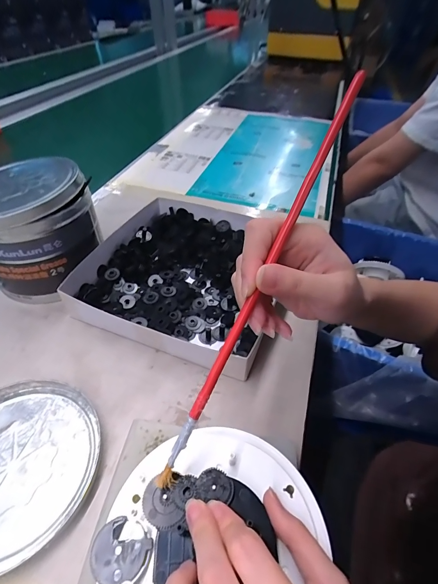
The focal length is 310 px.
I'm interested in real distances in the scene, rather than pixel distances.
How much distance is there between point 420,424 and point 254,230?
48.4 centimetres

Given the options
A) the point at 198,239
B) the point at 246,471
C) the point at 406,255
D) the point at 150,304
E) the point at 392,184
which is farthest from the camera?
the point at 392,184

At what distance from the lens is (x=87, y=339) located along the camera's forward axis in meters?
0.31

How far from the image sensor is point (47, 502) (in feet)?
0.71

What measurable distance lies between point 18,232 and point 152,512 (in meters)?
0.26

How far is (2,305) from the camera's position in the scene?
0.34 meters

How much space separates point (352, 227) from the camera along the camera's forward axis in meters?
0.79

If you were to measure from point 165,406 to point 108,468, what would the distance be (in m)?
0.06

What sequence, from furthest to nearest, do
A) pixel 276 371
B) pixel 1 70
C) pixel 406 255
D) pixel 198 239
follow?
pixel 1 70 → pixel 406 255 → pixel 198 239 → pixel 276 371

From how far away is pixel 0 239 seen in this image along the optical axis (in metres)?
0.28

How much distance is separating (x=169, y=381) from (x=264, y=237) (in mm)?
176

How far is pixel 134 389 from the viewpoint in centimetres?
27.6

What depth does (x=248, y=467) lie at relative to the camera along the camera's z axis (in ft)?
0.65

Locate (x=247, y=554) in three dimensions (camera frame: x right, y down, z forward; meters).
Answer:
(0.012, 0.113, 0.131)

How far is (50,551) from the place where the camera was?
199 millimetres

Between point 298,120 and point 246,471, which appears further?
point 298,120

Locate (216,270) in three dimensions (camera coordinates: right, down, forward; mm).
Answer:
(-4, -26, 369)

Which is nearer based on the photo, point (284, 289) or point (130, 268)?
point (284, 289)

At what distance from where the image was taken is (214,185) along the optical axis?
530 millimetres

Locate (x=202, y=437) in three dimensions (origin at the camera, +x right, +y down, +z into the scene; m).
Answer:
(-0.011, 0.101, 0.212)

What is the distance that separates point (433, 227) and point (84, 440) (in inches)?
35.10

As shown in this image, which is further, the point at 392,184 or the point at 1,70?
the point at 1,70

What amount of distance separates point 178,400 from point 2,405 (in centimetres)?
15.1
